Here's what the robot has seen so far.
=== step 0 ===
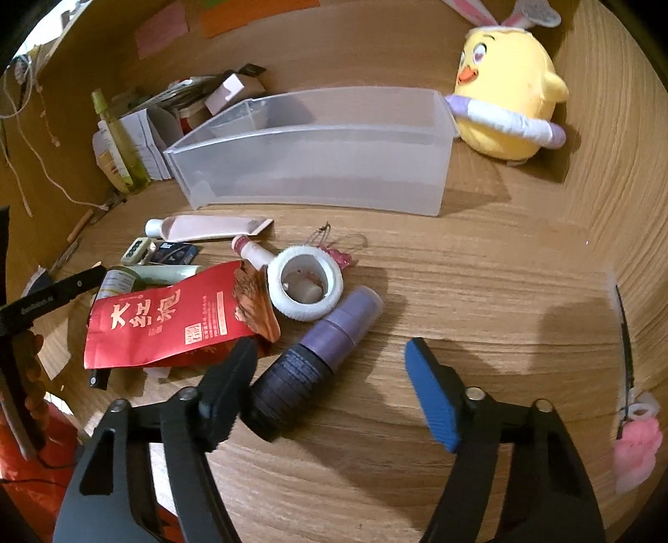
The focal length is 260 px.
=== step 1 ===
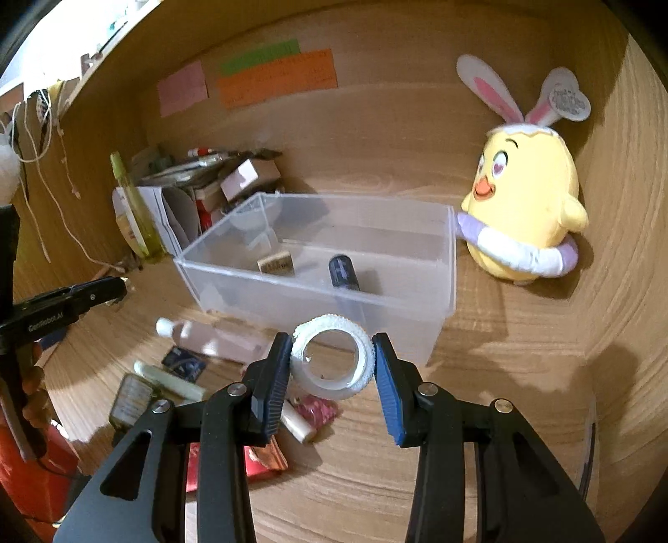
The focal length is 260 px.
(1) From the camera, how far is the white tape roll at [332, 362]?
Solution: 21.4cm
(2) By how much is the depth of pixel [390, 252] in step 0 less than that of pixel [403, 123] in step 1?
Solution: 12.7cm
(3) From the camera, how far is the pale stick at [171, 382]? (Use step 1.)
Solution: 19.3cm
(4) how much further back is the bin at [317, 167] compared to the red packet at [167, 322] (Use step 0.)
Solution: 5.7cm
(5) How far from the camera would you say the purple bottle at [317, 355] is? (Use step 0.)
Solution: 11.0cm
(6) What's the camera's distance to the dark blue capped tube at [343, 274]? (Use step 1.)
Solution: 25.5cm
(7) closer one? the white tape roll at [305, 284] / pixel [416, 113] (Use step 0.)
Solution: the white tape roll at [305, 284]
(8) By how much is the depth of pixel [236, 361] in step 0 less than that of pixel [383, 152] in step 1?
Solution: 24.8cm
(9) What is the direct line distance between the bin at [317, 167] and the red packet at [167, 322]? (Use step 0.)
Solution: 15.0cm
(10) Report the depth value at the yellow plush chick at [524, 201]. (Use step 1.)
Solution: 17.7cm
